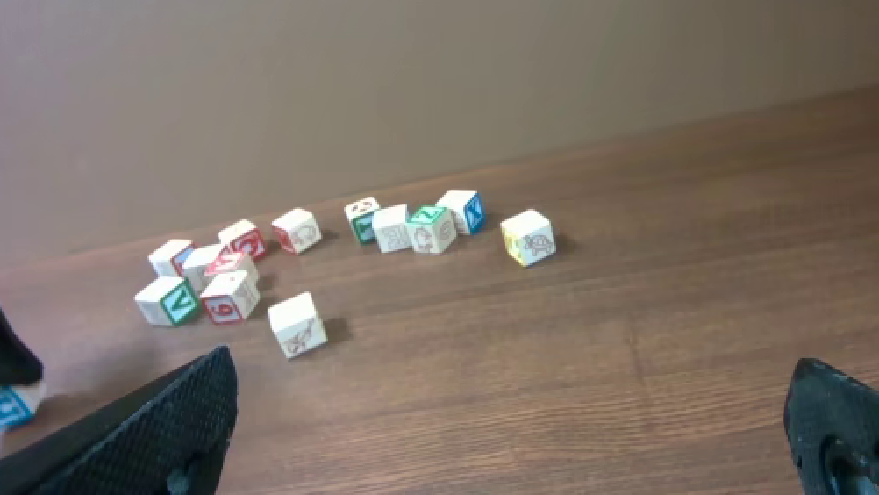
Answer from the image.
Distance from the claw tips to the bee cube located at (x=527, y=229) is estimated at 35.1 centimeters.
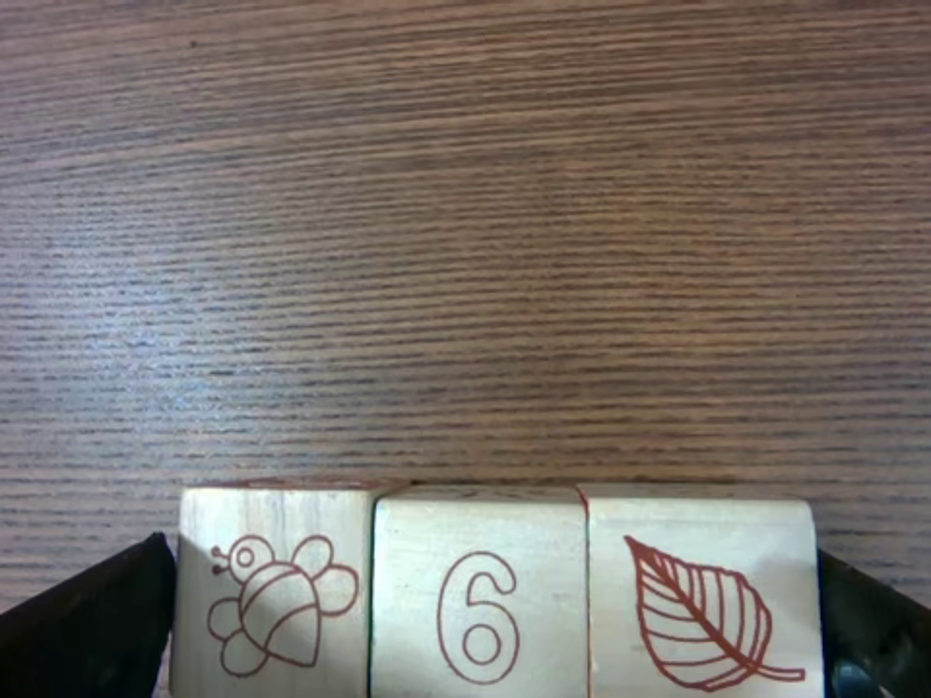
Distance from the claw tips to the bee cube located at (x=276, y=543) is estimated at 3.1 centimeters.
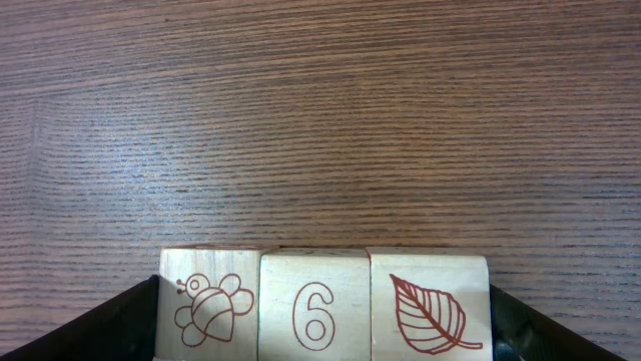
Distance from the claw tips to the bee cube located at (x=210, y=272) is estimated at 3.1 centimeters.
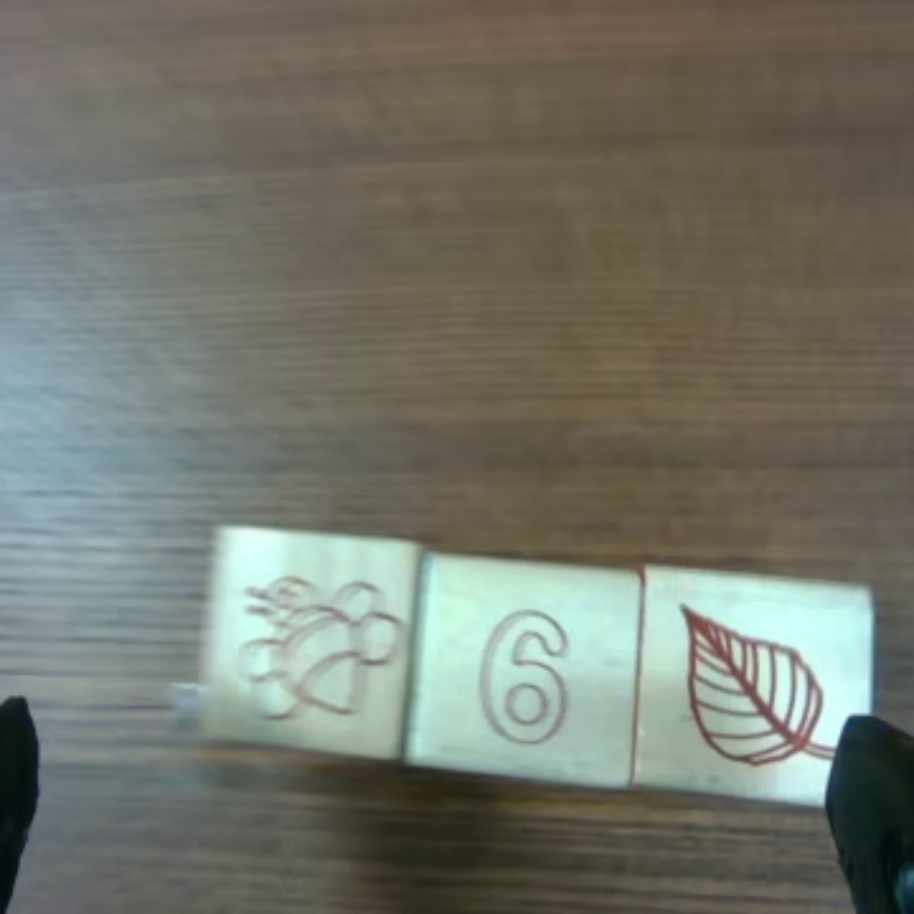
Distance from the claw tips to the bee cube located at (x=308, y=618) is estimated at 3.0 centimeters.
